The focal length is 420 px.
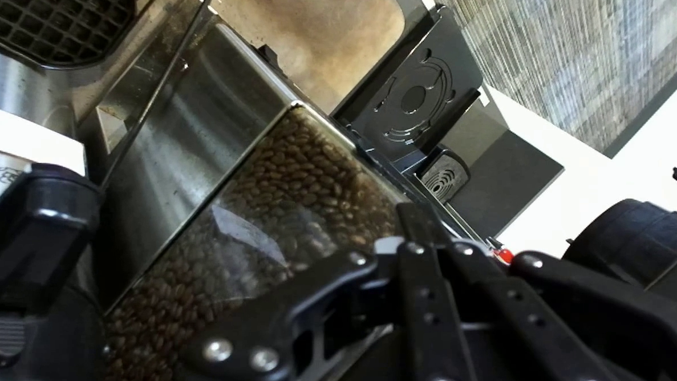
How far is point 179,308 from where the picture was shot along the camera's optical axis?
25.2cm

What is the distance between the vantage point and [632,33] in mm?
2601

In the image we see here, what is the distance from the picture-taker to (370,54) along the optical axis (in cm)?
60.6

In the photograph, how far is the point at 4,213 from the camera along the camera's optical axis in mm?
163

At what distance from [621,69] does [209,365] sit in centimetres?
345.4

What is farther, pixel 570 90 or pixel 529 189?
pixel 570 90

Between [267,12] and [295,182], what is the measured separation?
1.110 feet

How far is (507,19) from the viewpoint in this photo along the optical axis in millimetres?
1961

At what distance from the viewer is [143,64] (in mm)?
451

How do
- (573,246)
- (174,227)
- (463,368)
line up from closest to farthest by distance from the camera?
(463,368)
(174,227)
(573,246)

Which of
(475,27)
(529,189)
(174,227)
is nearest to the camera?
(174,227)

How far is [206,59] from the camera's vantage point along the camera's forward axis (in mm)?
349

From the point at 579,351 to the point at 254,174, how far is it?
0.695 ft

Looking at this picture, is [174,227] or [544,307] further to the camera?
[174,227]

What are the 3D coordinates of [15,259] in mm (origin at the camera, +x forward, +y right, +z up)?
(163, -124, -27)

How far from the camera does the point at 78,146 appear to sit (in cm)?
28.4

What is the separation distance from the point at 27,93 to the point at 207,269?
0.667 feet

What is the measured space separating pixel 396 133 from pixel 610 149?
11.743ft

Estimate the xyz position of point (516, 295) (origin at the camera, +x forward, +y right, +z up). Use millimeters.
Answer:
(96, 41, -24)

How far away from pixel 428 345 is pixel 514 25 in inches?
88.85

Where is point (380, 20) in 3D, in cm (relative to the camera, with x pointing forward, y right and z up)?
(58.0, 5.8, 23.7)

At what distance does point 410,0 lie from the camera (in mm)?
590

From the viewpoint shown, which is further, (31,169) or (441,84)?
(441,84)
